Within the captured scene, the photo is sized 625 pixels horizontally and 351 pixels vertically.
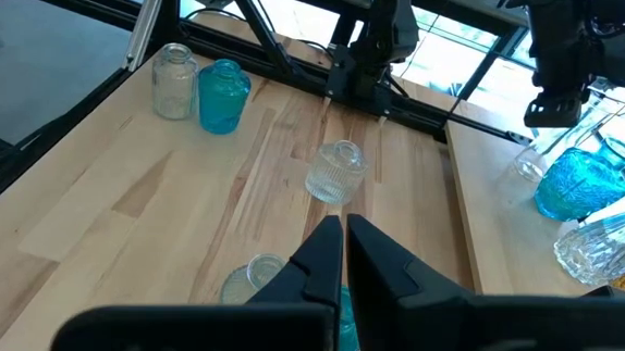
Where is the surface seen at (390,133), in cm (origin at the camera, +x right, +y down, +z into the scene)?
(14.1, -7.7, 63.7)

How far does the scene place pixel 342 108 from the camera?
647mm

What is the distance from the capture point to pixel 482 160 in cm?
58.3

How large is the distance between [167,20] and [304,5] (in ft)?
1.492

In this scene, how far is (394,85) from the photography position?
0.669 m

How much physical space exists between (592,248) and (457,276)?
0.164m

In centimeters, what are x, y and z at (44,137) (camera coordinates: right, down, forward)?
(-32.4, -4.6, 41.8)

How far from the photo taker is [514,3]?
41.6 cm

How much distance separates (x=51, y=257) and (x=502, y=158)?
645 millimetres

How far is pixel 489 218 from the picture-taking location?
486 millimetres

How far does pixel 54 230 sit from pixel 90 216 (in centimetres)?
3.3

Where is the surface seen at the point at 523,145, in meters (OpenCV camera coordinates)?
(0.416, -0.060, 0.692)

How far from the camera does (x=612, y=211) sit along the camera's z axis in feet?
1.682

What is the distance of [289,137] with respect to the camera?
55.0 centimetres

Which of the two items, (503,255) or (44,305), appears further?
(503,255)

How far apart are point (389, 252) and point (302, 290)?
0.025m

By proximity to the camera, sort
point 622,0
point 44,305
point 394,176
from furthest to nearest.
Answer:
point 394,176, point 622,0, point 44,305

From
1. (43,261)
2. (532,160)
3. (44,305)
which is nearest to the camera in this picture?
(44,305)

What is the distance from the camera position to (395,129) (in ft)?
2.137

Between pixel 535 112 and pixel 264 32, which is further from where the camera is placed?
pixel 264 32

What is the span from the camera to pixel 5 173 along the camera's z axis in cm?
37.0

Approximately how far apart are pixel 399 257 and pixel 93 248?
1.203 ft
